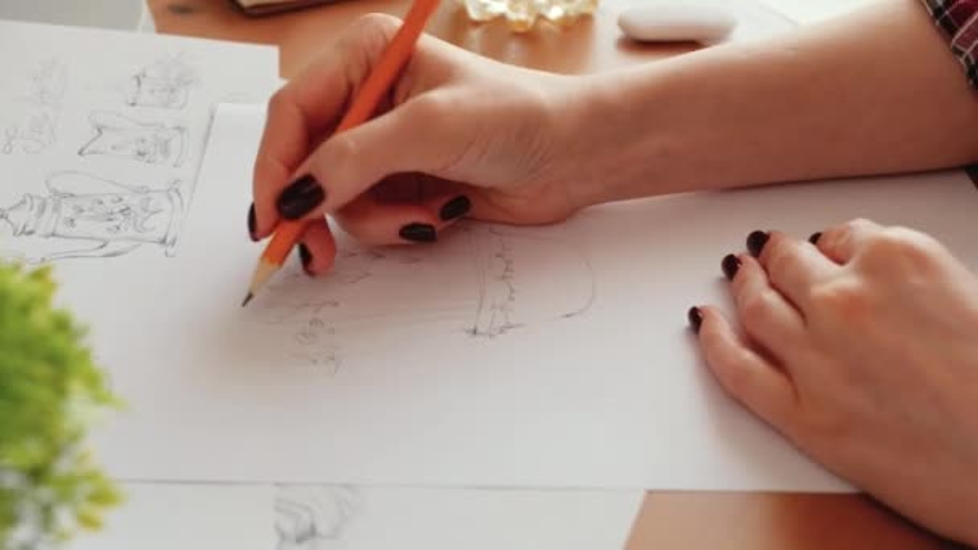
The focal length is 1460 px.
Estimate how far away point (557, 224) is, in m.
0.59
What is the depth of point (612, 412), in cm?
50.4
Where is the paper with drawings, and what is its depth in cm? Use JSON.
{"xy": [464, 346], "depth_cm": 52.5}
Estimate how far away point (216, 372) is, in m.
0.51
